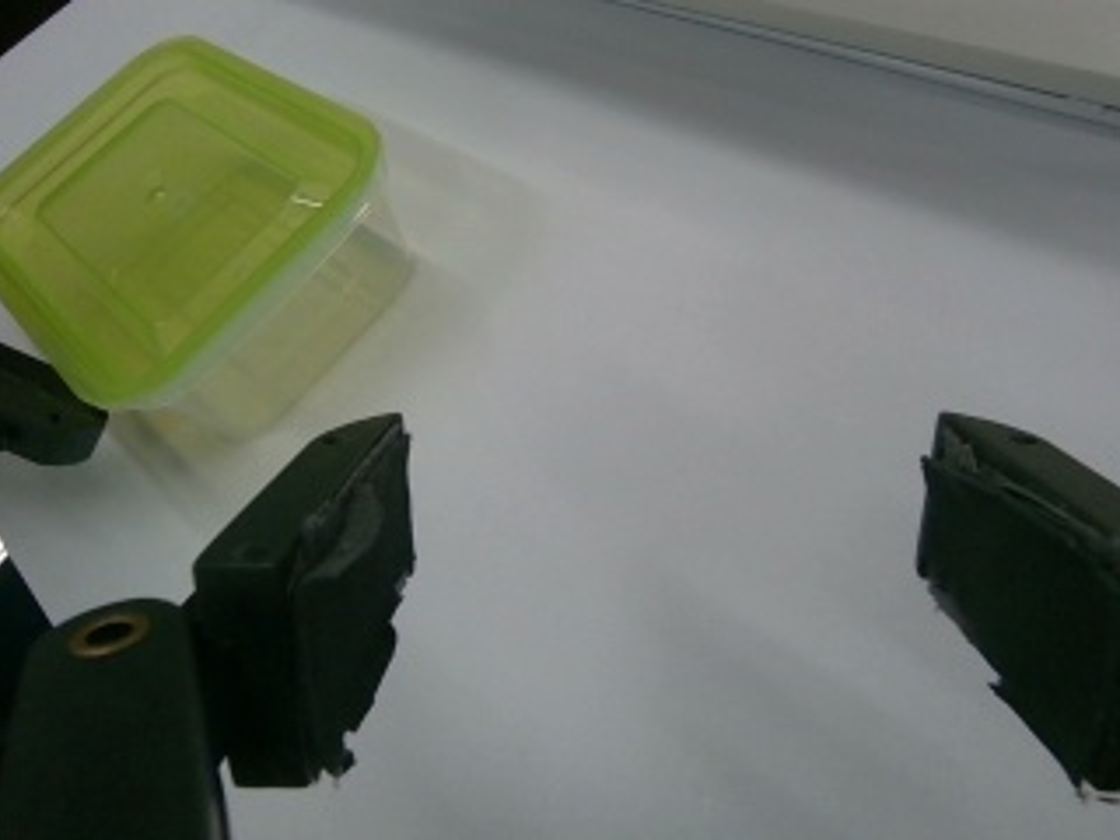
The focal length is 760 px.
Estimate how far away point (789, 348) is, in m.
0.21
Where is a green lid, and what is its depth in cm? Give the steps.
Pixel: (141, 236)
Edges: (30, 332), (309, 93)
Span in the image = sqrt((309 - 30)^2 + (332 - 93)^2) = 367 px
True span: about 11.0 cm
Distance from the camera = focal length * true span / span in the image = 760 * 11.0 / 367 = 22.8 cm
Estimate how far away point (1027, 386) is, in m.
0.18
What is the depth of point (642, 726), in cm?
17.2
